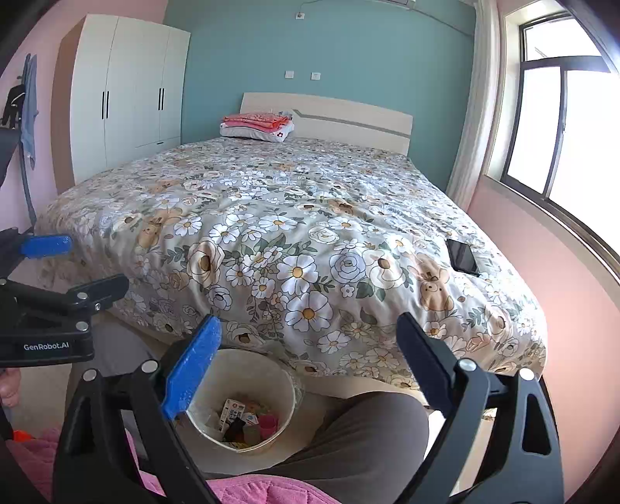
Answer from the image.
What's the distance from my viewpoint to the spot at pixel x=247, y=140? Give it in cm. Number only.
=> 195
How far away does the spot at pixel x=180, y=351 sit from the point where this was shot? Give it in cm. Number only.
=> 8
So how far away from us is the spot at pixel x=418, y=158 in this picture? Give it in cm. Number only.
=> 213
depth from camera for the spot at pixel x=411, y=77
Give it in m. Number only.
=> 1.73
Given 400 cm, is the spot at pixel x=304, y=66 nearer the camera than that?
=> yes
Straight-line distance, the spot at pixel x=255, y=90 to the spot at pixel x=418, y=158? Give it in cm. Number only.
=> 186
